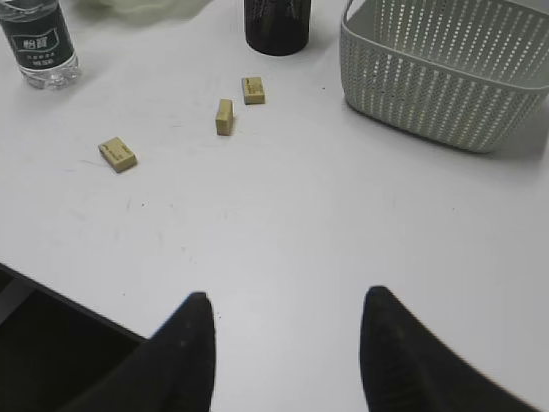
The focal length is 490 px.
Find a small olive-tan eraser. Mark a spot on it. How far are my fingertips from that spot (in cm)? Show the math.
Where the fingertips would meet: at (290, 324), depth ≈ 12.1 cm
Small olive-tan eraser: at (225, 112), depth ≈ 48.2 cm
Forward = object depth - fingertip depth = 48.2 - 12.1 = 36.1 cm
Right of the fingertips ≈ -6.7 cm
Down from the fingertips ≈ -13.2 cm
Total distance = √(forward² + right² + down²) = √(36.1² + (-6.7)² + (-13.2)²) = 39.0 cm
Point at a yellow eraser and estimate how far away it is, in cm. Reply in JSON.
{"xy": [114, 150], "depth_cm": 45.5}
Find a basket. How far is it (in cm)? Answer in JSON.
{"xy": [454, 72], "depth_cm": 42.2}
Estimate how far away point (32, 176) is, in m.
0.45
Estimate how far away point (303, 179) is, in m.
0.46
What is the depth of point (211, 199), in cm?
43.8
